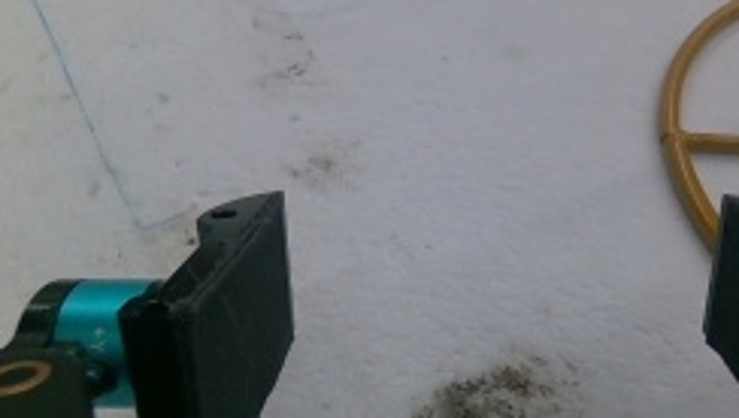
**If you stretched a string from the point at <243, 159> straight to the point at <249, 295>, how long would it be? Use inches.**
3.5

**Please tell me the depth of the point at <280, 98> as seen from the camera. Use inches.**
7.3

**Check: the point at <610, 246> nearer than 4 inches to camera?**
no

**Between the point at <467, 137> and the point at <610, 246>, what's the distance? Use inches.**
1.9

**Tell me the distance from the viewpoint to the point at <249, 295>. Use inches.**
3.5

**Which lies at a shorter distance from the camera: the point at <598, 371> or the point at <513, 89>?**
point at <598, 371>

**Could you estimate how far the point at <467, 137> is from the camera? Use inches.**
6.6

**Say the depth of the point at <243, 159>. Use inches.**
6.8

